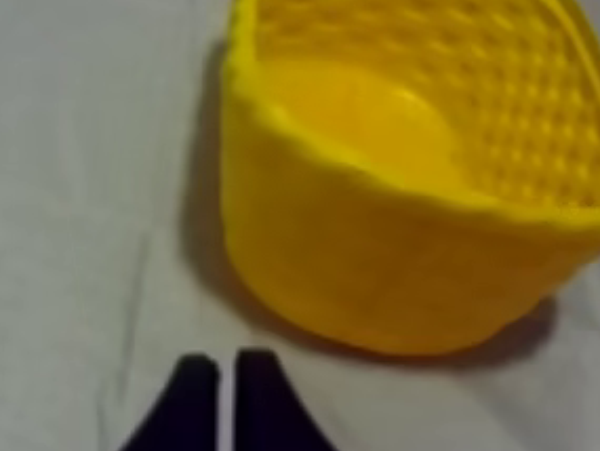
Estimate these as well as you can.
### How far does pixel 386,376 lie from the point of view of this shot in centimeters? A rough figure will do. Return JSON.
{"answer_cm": 33}

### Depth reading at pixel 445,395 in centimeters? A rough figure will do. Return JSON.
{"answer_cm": 34}

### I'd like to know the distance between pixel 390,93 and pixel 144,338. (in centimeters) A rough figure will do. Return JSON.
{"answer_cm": 22}

